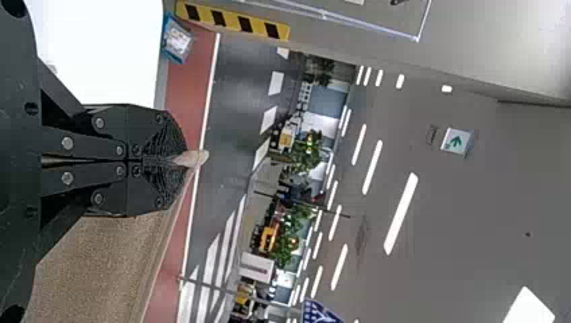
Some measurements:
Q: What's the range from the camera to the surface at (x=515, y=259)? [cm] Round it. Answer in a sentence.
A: In this image, the depth of the surface at (x=515, y=259) is roughly 205 centimetres.
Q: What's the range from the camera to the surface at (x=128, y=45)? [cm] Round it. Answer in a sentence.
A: In this image, the depth of the surface at (x=128, y=45) is roughly 43 centimetres.
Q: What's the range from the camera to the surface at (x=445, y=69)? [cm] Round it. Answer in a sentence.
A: In this image, the depth of the surface at (x=445, y=69) is roughly 187 centimetres.
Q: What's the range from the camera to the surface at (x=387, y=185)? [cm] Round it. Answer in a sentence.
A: In this image, the depth of the surface at (x=387, y=185) is roughly 532 centimetres.
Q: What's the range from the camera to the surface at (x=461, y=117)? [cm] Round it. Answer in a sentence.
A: In this image, the depth of the surface at (x=461, y=117) is roughly 323 centimetres.
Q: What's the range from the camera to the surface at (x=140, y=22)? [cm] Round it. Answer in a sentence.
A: In this image, the depth of the surface at (x=140, y=22) is roughly 44 centimetres.
